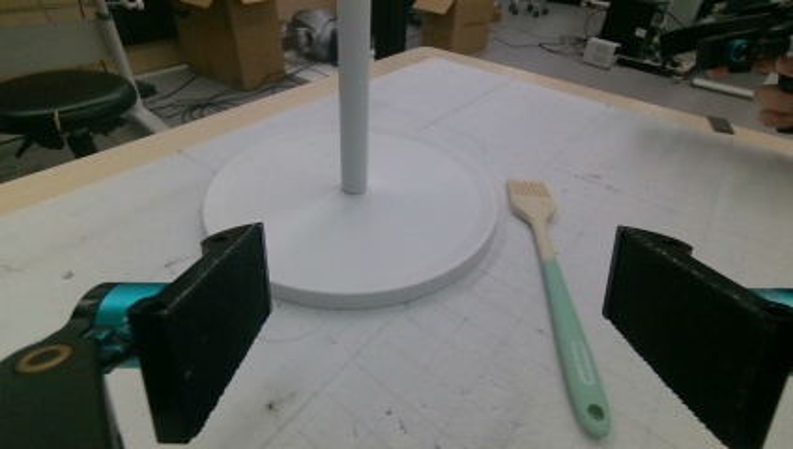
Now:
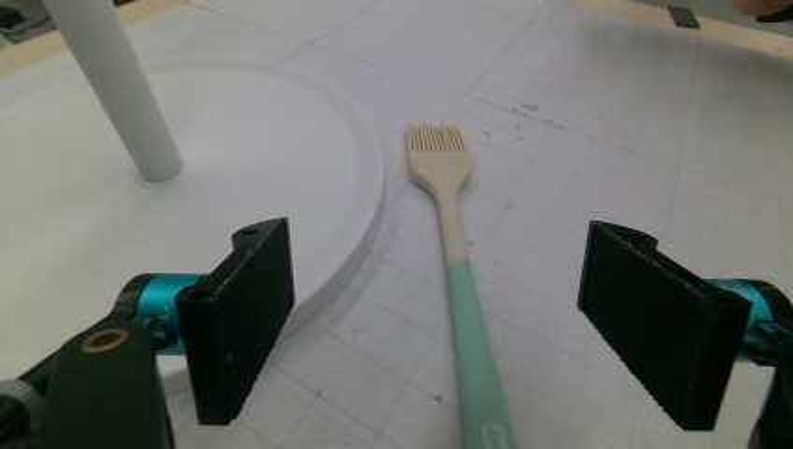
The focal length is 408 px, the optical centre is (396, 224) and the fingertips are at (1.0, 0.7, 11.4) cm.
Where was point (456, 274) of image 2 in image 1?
[548, 267]
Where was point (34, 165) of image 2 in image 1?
[278, 178]
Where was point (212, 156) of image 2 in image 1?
[382, 184]
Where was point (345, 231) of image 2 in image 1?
[474, 234]
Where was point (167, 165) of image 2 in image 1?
[362, 184]
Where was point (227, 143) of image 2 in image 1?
[390, 177]
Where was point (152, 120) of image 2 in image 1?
[363, 155]
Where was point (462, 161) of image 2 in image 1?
[548, 204]
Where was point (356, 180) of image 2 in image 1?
[478, 207]
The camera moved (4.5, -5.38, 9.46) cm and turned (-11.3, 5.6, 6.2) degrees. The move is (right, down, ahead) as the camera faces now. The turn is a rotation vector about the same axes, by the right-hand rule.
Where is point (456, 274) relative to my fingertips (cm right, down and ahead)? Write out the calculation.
Same point in image 1: (548, 267)
Lens distortion: small
Corrected for the turn = (548, 267) rotated by (11.3, -5.6, -6.2) degrees = (504, 172)
Shift in y = 172 − 274 = -102 px
Pixels from centre = 172 − 224 = -52 px
Depth = (focal length × move down − pixels from centre × move ahead) / shift = (408 × (-5.38) − (-52) × 9.46) / (-102) = (-2195.04 − (-491.92)) / (-102) = -1703.12 / (-102) = 16.7 cm
Right of the camera = (x − centre x) × depth / focal length = (456 − 396) × 16.7 / 408 = 2.5 cm
Down from the camera = (y − centre y) × depth / focal length = (274 − 224) × 16.7 / 408 = 2.0 cm
Offset = (right, down, depth) − fingertips = (2.5, 2.0, 16.7) − (1.0, 0.7, 11.4) = (1.5, 1.3, 5.3) cm
Between the fingers? no
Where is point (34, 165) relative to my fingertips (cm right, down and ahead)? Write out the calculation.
Same point in image 1: (278, 178)
Lens distortion: small
Corrected for the turn = (278, 178) rotated by (11.3, -5.6, -6.2) degrees = (218, 107)
Shift in x = 218 − 34 = 184 px
Pixels from centre = 218 − 396 = -178 px
Depth = (focal length × move right − pixels from centre × move ahead) / shift = (408 × 4.5 − (-178) × 9.46) / 184 = (1836 − (-1683.88)) / 184 = 3519.88 / 184 = 19.1 cm
Right of the camera ≈ -17.2 cm
Down from the camera ≈ -2.8 cm
Offset = (right, down, depth) − fingertips = (-17.2, -2.8, 19.1) − (1.0, 0.7, 11.4) = (-18.2, -3.5, 7.7) cm
Between the fingers? no
